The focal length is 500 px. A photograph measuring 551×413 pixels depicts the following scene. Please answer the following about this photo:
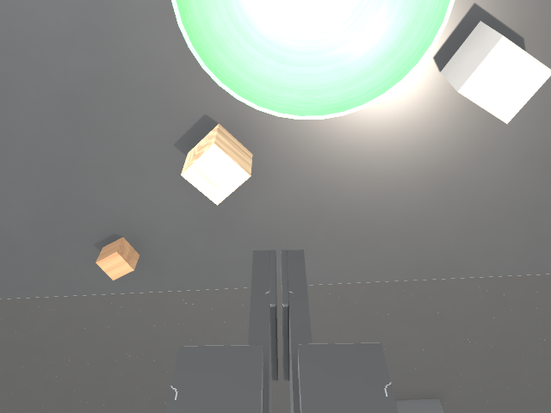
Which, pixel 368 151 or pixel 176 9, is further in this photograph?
pixel 368 151

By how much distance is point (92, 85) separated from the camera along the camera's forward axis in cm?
41.4

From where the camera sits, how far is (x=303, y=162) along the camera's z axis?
0.452m

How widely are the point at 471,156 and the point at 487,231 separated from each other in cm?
8.8

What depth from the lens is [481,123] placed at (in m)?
0.432

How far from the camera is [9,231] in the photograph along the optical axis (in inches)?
19.37

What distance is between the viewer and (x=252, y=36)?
38.4 centimetres

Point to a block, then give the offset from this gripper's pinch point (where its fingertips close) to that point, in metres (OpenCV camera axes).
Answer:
(495,72), offset (0.156, -0.114, 0.241)

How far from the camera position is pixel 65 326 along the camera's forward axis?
141.9 centimetres

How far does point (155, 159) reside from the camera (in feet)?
1.478

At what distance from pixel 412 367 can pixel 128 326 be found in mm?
842

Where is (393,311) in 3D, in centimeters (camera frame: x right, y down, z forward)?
(32.4, 29.1, 139.1)

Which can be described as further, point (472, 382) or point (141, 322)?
point (472, 382)

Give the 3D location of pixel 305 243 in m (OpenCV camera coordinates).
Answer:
(0.029, 0.037, 0.500)

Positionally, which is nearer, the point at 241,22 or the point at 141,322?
the point at 241,22

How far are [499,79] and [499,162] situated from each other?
0.365ft

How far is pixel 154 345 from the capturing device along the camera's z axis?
1460 millimetres

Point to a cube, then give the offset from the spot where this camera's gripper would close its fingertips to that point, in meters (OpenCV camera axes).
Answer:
[218,164], offset (-0.047, -0.053, 0.289)

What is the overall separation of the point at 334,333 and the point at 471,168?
1057 millimetres
